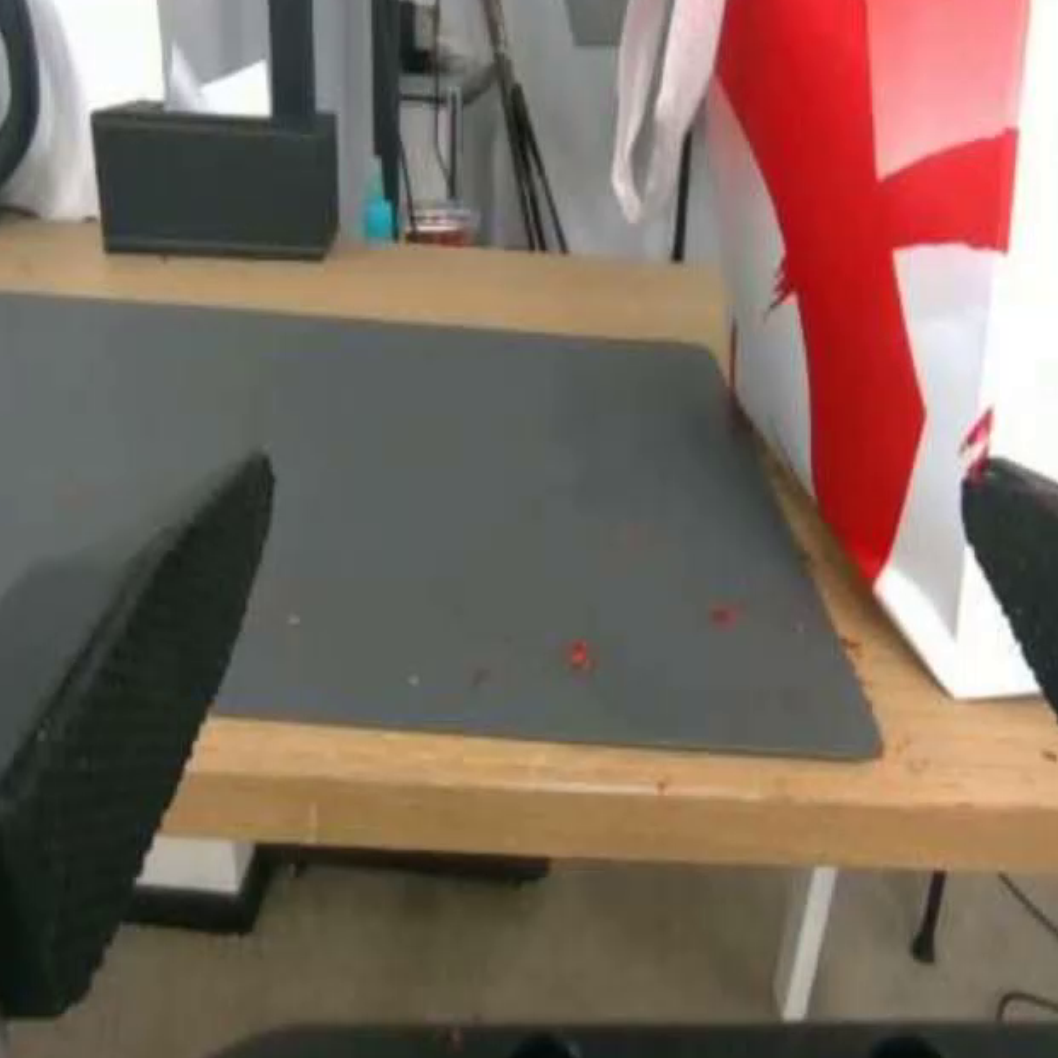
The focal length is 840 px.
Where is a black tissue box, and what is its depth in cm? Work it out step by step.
Pixel: (207, 186)
Opposite edges: (97, 175), (335, 185)
Size in pixels = sqrt((335 - 97)^2 + (185 - 175)^2) = 238 px
Actual size: about 21.2 cm
Distance = focal length * actual size / size in pixels = 840 * 21.2 / 238 = 74.8 cm
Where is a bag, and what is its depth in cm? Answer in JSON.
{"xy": [1036, 181], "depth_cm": 28.2}
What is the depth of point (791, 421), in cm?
38.2
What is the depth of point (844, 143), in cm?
31.6
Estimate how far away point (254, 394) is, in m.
0.516
